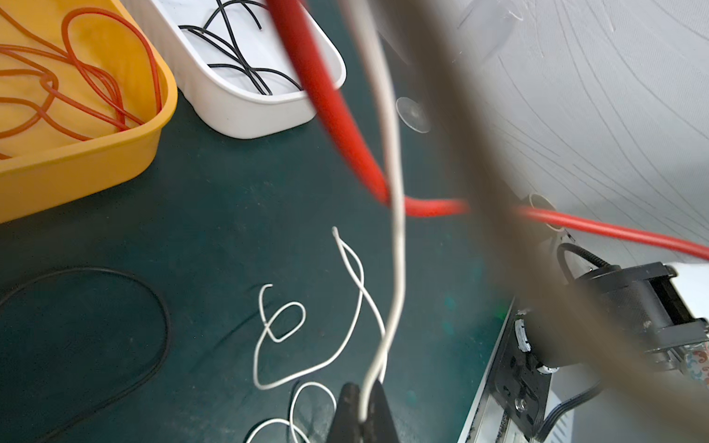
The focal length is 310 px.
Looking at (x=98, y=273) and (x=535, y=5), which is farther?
(x=535, y=5)

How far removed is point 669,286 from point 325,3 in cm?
56.6

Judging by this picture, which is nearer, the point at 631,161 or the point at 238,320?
the point at 238,320

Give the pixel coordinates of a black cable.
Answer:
(168, 324)

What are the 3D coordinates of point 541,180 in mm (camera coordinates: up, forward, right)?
(71, 578, 346)

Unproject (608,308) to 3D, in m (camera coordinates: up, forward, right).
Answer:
(-0.077, 0.296, 0.241)

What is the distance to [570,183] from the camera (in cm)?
55.2

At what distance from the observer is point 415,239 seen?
14.55 inches

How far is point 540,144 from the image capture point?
555 millimetres

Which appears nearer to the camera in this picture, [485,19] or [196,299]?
[196,299]

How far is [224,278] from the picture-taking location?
0.785 feet

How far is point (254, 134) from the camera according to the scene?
299 millimetres

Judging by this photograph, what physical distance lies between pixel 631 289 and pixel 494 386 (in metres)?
0.153

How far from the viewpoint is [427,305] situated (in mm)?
331

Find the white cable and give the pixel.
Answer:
[397,246]

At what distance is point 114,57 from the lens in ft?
0.810

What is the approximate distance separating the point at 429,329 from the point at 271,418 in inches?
6.70

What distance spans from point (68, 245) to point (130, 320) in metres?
0.060

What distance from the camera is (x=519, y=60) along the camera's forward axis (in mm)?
523
